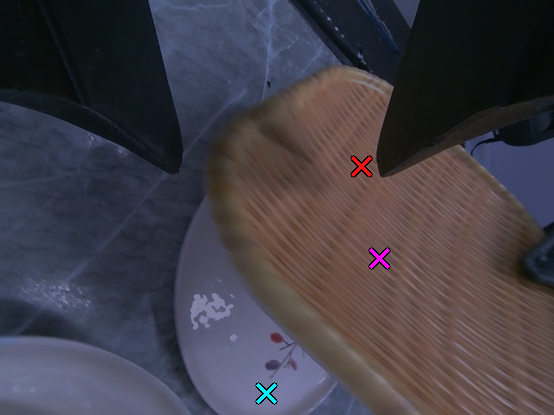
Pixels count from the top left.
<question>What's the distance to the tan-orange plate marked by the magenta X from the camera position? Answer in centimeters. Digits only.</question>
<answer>14</answer>
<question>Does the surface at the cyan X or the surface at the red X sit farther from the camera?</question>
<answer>surface at the cyan X</answer>
